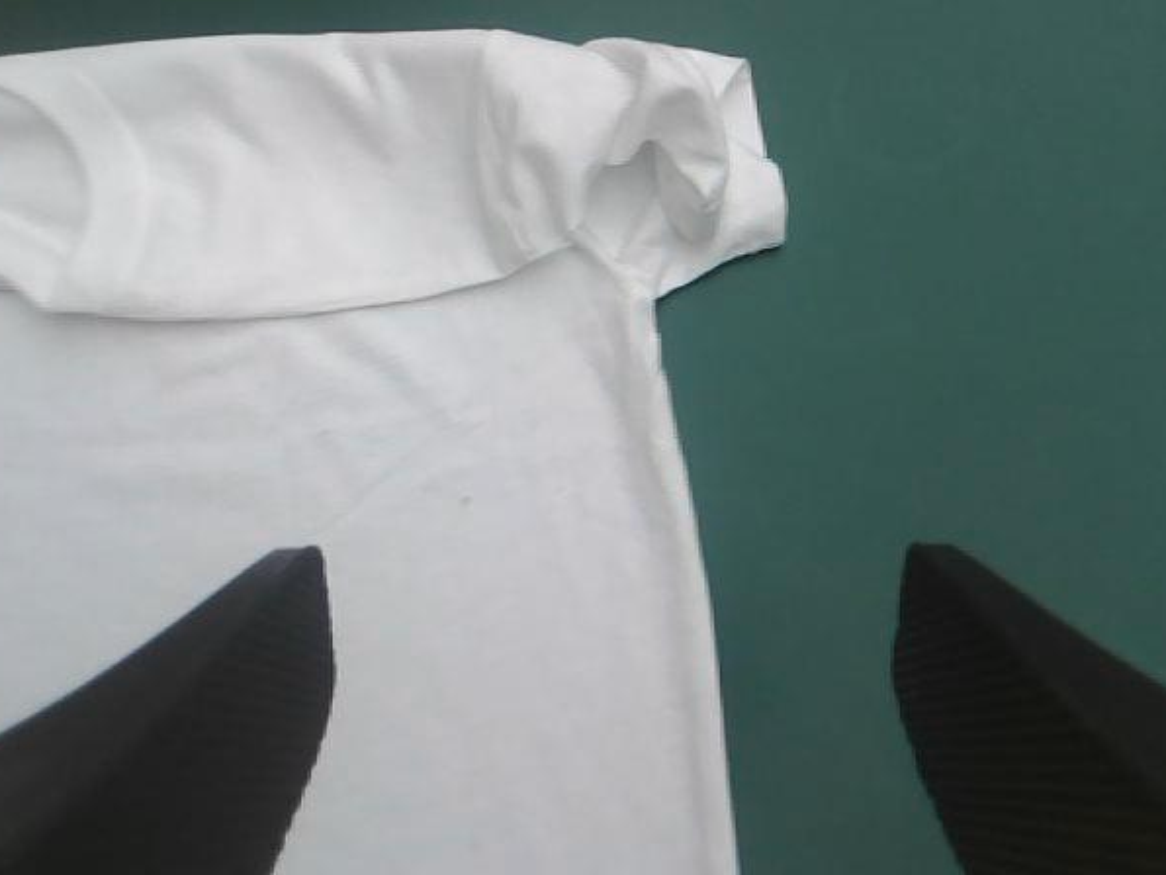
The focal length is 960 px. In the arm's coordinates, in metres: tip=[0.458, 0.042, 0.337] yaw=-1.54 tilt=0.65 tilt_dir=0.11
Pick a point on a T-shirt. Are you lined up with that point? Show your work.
T-shirt: at (325, 425)
Where the gripper would land if lowered straight down: (633, 636)
Error right in the image ≈ -0.123 m
Error up in the image ≈ 0.078 m
Image right, in the arm's axes = (cos(yaw), sin(yaw)) = (cos(-1.54), sin(-1.54)) = (0.031, -1.000)
Image up, in the arm's axes = (-sin(yaw), cos(yaw)) = (1.000, 0.031)
Move = error right · image right + error up · image up = -0.123 · (0.031, -1.000) + 0.078 · (1.000, 0.031) = (0.074, 0.125) m
Goal = tip + move = (0.458, 0.042) + (0.074, 0.125) = (0.532, 0.167) m
Distance to move = √(0.074² + 0.125²) = 0.145 m
Lined up (within 0.02 m)? 0.145 ≥ 0.02, so no
